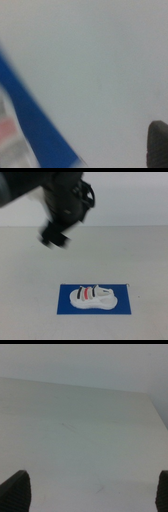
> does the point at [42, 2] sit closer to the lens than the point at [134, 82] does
Yes.
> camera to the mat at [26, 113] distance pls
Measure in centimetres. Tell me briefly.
Roughly 33 cm.
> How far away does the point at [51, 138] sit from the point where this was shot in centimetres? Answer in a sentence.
It's about 35 cm away.
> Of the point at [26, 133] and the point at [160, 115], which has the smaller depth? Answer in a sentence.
It's the point at [26, 133].
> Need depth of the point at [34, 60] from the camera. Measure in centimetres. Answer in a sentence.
The depth is 33 cm.
